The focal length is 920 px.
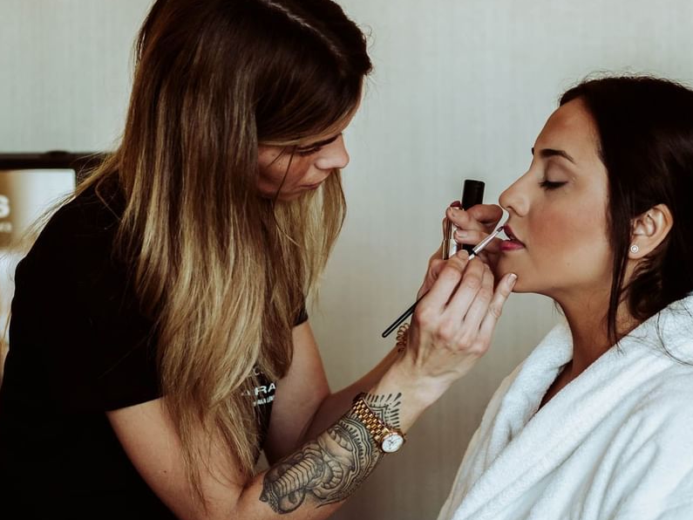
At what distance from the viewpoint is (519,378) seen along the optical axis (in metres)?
1.44

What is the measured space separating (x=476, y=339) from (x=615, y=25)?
50.0 inches

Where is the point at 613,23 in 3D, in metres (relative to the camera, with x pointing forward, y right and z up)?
(2.13, 0.63, 0.56)

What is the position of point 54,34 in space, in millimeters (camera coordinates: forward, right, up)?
(2234, -693, 536)

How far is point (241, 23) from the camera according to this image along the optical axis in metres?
1.08

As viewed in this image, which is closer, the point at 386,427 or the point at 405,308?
the point at 386,427

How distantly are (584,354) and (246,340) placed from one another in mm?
500

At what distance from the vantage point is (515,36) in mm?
2163

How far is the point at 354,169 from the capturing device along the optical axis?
2256 mm

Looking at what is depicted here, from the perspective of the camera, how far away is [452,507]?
4.66 ft

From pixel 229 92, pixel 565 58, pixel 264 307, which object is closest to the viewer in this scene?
pixel 229 92

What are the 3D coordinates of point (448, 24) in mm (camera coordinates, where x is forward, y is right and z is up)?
(2182, 243, 561)

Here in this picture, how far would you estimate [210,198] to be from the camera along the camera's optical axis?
3.67 feet

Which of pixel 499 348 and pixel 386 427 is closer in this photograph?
pixel 386 427

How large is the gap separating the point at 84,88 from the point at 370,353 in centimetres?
94

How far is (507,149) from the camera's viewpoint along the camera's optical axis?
218 centimetres

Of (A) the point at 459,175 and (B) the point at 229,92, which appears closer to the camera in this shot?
(B) the point at 229,92

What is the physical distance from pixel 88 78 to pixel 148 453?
134 cm

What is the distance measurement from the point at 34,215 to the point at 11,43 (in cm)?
53

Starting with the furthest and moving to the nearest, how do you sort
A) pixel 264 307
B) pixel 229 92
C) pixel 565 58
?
pixel 565 58
pixel 264 307
pixel 229 92

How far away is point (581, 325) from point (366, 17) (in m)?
1.17

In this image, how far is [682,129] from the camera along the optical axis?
119cm

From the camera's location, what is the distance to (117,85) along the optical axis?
88.1 inches
